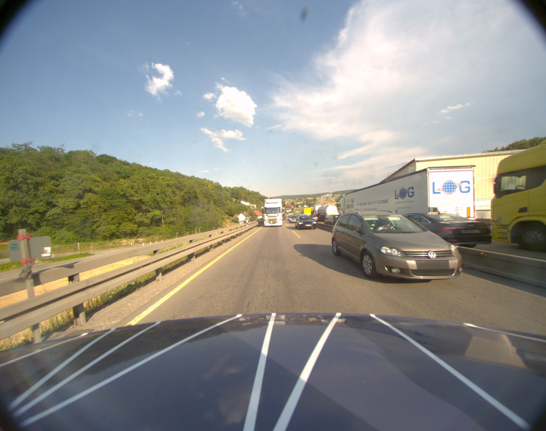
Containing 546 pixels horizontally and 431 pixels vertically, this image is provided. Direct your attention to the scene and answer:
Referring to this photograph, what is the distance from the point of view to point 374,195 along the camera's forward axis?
1686 cm

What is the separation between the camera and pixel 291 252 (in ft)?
27.7

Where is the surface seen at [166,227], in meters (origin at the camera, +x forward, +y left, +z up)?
(76.01, 42.63, -3.78)

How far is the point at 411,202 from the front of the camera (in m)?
12.2

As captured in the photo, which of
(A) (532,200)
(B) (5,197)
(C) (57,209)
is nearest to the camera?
(A) (532,200)

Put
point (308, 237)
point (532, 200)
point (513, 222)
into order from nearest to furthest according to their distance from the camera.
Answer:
point (532, 200) < point (513, 222) < point (308, 237)

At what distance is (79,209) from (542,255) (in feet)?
265

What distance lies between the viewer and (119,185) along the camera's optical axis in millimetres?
61374

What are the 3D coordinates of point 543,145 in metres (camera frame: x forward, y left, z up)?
(6.40, -8.98, 2.42)

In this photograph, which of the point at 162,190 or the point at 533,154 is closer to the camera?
the point at 533,154

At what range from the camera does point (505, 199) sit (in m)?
7.30

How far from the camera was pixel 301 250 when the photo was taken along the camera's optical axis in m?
8.83

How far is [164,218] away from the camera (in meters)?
77.5

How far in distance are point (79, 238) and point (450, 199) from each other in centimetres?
8368

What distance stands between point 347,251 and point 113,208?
249ft

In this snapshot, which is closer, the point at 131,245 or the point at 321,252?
the point at 321,252

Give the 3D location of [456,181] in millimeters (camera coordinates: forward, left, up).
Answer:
(10767, -10258, 2050)

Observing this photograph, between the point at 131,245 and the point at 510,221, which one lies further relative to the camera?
the point at 131,245

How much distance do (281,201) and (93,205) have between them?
6220 cm

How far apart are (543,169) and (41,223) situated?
323ft

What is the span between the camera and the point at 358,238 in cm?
511

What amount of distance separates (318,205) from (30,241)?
79.3 metres

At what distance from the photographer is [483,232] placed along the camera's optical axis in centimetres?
616
